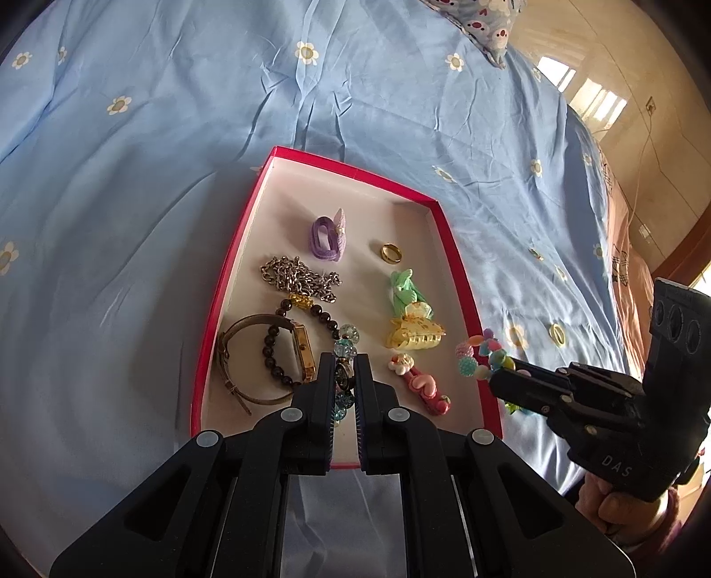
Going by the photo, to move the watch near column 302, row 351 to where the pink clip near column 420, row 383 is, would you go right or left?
Right.
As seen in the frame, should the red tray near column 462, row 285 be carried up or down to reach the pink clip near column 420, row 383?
Down.
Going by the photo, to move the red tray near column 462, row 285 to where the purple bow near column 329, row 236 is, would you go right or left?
Left.
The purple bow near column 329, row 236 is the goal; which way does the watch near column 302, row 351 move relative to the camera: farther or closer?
Farther.
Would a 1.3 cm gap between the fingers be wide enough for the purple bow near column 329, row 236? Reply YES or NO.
NO.
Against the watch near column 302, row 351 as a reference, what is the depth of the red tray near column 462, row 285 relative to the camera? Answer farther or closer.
Farther.
